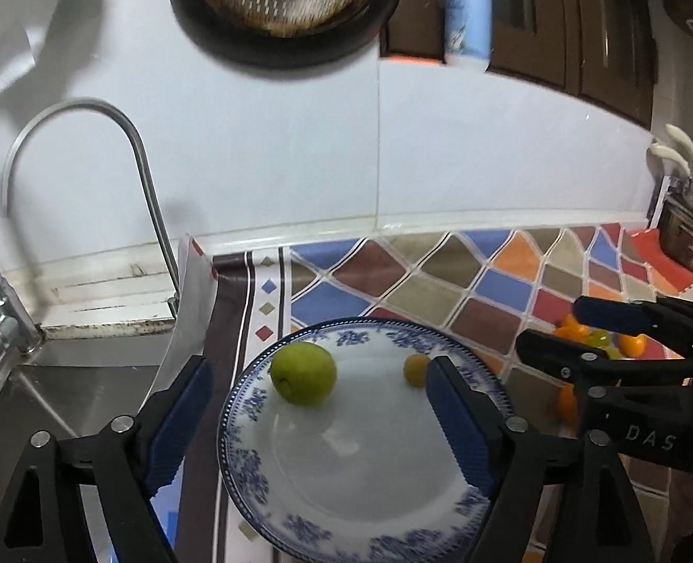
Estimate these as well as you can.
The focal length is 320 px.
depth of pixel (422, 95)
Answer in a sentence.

It's 306 millimeters away.

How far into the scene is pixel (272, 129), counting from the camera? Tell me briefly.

Looks like 299 millimeters.

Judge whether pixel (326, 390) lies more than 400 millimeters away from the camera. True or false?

False

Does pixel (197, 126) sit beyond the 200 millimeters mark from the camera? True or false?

True

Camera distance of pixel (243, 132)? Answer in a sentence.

Its depth is about 294 millimeters.

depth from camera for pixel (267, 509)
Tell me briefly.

About 157 millimeters from the camera.

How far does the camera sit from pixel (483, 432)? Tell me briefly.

Estimated at 75 millimeters.

